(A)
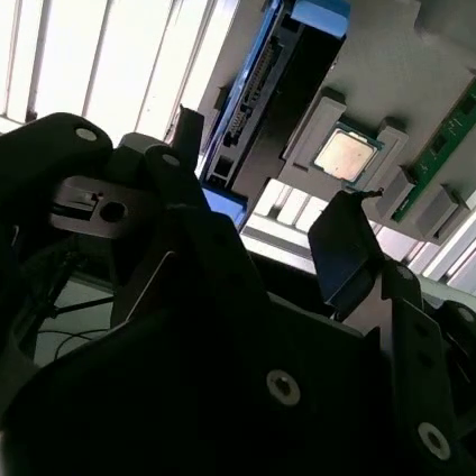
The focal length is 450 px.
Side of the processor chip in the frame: right.
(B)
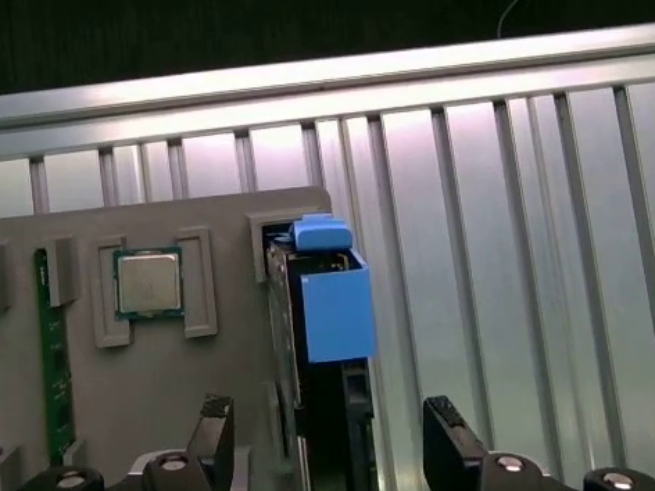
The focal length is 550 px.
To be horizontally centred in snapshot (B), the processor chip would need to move right.
